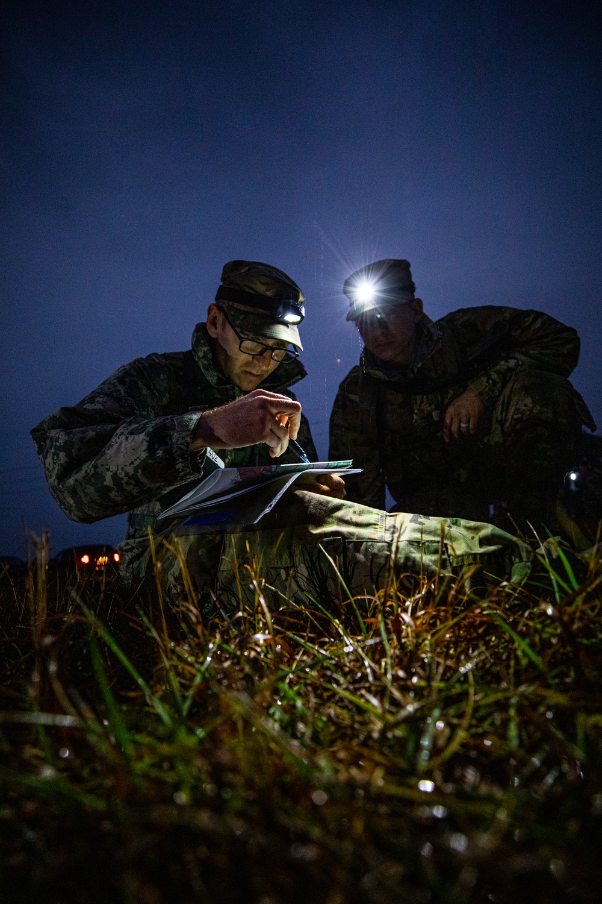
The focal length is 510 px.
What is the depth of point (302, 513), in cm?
82.4
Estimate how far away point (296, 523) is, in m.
0.816
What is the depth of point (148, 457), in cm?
97.0
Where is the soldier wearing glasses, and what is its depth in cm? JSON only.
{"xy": [245, 430], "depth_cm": 97.5}
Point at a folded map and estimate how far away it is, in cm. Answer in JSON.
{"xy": [240, 484], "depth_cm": 84.4}
